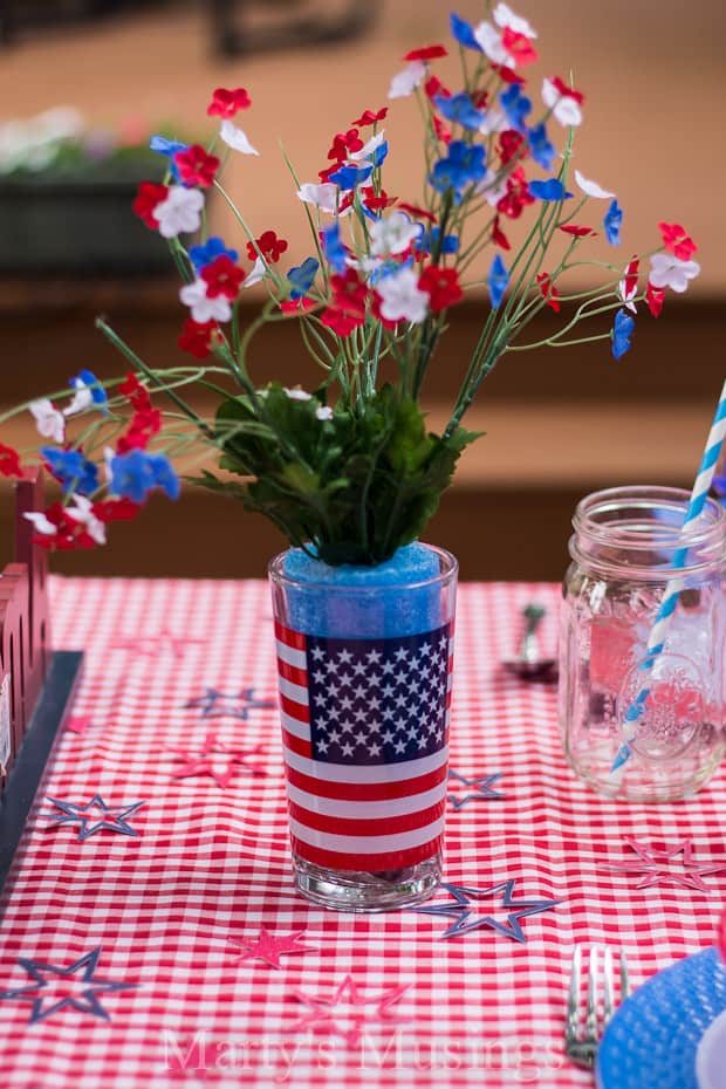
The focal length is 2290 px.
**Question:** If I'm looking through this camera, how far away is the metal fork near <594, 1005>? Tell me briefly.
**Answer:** About 0.920 m from the camera.

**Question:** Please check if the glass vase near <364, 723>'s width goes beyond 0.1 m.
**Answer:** nope

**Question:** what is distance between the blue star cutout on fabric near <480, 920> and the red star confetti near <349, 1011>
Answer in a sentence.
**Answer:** They're about 0.085 m apart.

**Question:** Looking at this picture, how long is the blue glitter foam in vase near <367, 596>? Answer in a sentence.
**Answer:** It's 0.069 m long.

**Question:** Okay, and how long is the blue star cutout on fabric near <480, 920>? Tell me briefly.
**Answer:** Estimated 0.065 m.

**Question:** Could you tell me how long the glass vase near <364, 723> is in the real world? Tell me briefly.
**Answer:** Approximately 0.145 m.

